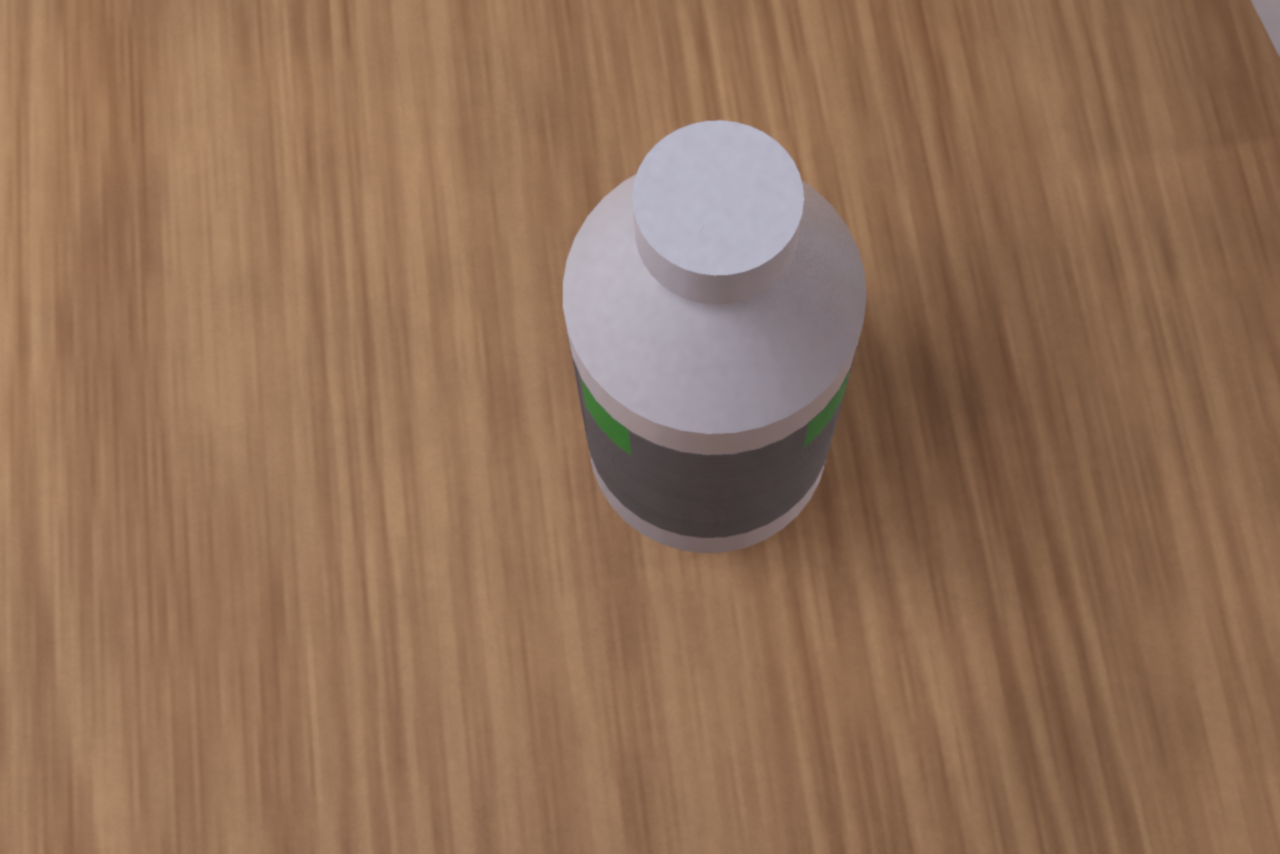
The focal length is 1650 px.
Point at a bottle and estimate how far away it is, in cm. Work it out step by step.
Location: (712, 337)
Opposite edges: (563, 296), (849, 374)
Size in pixels = √((849 − 563)² + (374 − 296)²) = 296 px
Physical size ≈ 5.8 cm
Depth = focal length × physical size / size in pixels = 1650 × 5.8 / 296 = 32.3 cm
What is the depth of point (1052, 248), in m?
0.430
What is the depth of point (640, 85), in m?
0.449
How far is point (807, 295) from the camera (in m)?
0.308
